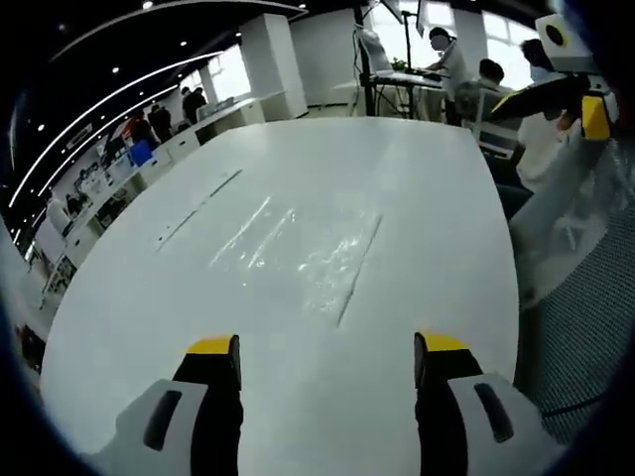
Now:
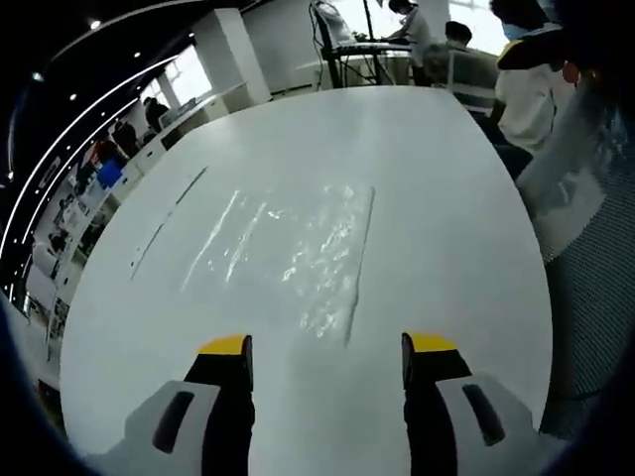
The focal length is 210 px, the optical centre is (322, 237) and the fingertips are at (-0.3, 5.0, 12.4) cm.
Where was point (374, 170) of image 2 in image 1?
[386, 198]
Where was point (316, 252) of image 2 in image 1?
[327, 254]
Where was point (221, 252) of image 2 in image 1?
[247, 244]
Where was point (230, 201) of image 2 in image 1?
[262, 204]
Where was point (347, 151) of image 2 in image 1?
[367, 178]
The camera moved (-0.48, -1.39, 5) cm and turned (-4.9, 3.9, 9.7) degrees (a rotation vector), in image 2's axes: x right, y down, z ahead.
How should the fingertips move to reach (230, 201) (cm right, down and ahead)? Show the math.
Match in image 1: (262, 204)
Lens distortion: small
Without the rotation = (262, 204) rotated by (4.9, -3.9, -9.7) degrees = (239, 197)
Shift in x = 239 − 230 = 9 px, too small to triangulate
Depth by eye ≈ 29.7 cm
Right of the camera ≈ -14.1 cm
Down from the camera ≈ -5.5 cm
From the fingertips = (right, down, depth) − fingertips = (-14.1, -5.5, 29.7) − (-0.3, 5.0, 12.4) = (-13.8, -10.5, 17.3) cm
Would closing now pinch that exact spot? no
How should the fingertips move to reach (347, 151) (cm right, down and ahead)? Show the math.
Match in image 1: (367, 178)
Lens distortion: small
Without the rotation = (367, 178) rotated by (4.9, -3.9, -9.7) degrees = (341, 153)
Shift in x = 341 − 347 = -6 px, too small to triangulate
Depth by eye ≈ 30.2 cm
Right of the camera ≈ 3.8 cm
Down from the camera ≈ -13.3 cm
From the fingertips = (right, down, depth) − fingertips = (3.8, -13.3, 30.2) − (-0.3, 5.0, 12.4) = (4.1, -18.3, 17.8) cm
Would closing now pinch that exact spot? no
